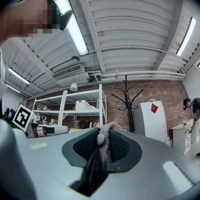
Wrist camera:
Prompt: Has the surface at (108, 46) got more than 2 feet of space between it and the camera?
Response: yes

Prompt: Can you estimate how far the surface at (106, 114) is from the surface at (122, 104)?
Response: ~1.8 feet

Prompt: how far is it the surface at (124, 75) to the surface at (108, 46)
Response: ~3.1 feet

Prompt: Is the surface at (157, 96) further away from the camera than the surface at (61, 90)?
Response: no

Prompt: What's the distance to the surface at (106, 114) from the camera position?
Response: ~5.2 feet

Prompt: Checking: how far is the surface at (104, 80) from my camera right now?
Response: ~5.9 feet

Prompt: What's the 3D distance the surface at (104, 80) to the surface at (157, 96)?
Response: ~6.0 feet

